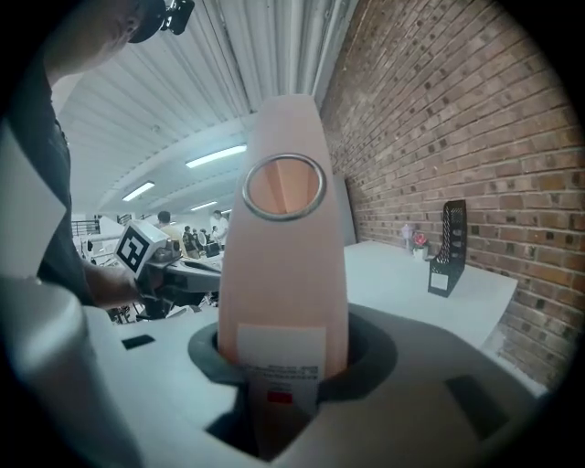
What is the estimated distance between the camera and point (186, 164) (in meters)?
1.944

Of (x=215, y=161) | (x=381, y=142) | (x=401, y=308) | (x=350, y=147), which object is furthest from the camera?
(x=215, y=161)

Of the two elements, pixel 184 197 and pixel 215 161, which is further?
pixel 184 197

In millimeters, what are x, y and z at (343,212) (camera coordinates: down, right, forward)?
(-219, 558, 1442)

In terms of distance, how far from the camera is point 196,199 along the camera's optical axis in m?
3.726

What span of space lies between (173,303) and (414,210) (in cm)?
112.6

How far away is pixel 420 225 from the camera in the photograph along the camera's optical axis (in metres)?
0.666

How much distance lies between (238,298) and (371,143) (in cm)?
128.3

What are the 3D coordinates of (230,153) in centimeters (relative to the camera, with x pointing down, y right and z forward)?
(-135.3, -103.9, 204.7)

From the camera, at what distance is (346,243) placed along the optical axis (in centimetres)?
147.3

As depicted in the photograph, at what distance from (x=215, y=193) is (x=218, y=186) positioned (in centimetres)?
24.7

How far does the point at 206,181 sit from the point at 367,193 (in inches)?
160.69

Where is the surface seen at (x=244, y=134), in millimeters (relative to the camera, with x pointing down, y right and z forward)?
(-1724, -835, 2065)

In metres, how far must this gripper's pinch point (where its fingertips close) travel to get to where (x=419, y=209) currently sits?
0.962

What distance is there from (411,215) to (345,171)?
0.969m

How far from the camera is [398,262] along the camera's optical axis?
26.60 inches

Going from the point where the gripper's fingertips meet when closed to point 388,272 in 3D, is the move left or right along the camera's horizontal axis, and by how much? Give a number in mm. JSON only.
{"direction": "right", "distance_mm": 508}

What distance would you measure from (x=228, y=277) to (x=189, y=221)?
4.921 meters

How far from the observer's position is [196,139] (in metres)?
1.824

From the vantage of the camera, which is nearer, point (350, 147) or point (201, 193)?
point (350, 147)

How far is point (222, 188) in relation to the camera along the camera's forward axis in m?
3.776

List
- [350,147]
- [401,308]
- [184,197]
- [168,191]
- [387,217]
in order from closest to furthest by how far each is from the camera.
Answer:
[401,308] → [387,217] → [350,147] → [168,191] → [184,197]

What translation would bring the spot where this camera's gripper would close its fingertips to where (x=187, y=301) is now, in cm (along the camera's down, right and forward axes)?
(7.3, -18.3, 9.5)

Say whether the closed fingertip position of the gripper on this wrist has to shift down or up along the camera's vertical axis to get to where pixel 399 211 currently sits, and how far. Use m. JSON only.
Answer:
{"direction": "up", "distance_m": 0.200}

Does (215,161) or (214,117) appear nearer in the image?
(214,117)

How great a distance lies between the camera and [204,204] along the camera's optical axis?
3766 mm

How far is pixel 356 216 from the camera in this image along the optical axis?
57.56 inches
